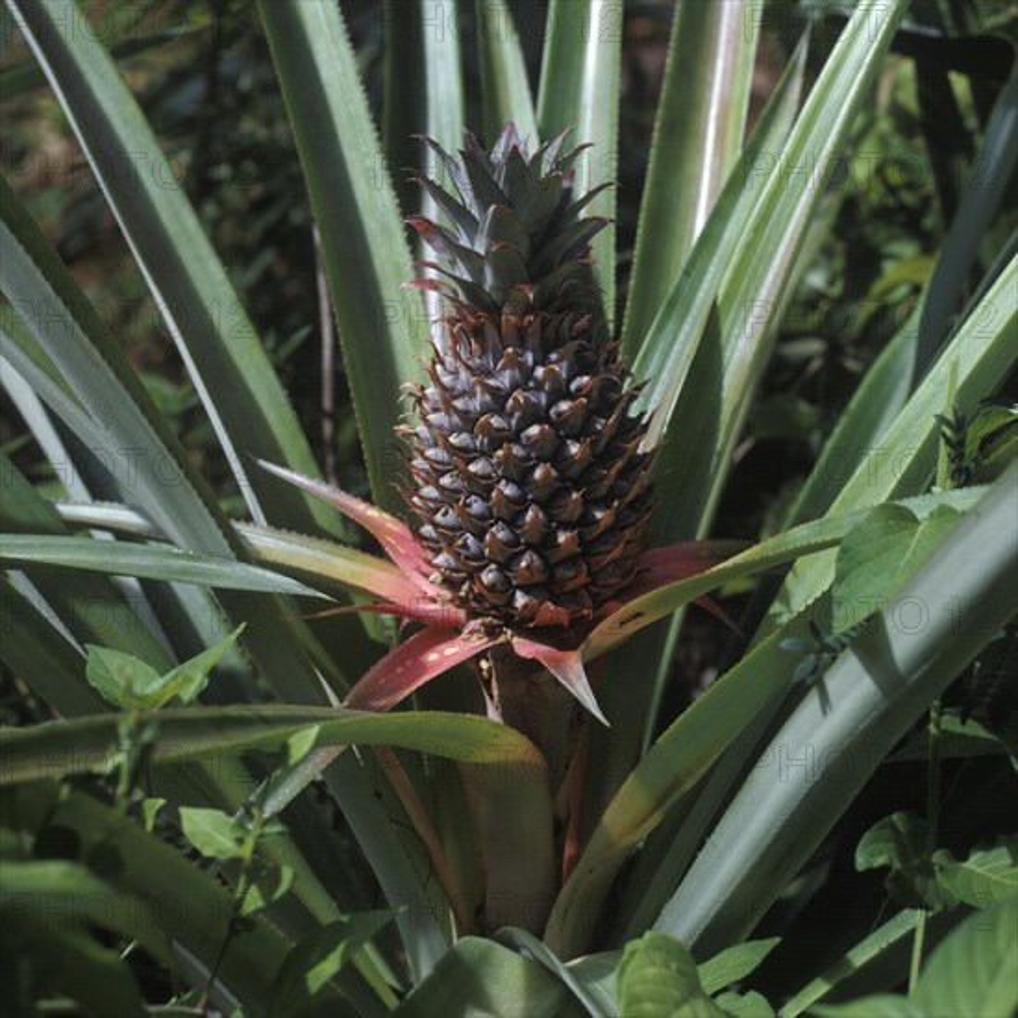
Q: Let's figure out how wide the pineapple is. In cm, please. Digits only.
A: 9.9
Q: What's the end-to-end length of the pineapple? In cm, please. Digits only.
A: 22.4
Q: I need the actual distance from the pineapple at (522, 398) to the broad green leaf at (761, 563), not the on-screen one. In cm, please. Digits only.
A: 13.6
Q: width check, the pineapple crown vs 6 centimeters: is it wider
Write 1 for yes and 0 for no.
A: 1
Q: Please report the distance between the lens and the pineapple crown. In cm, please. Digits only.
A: 85.0
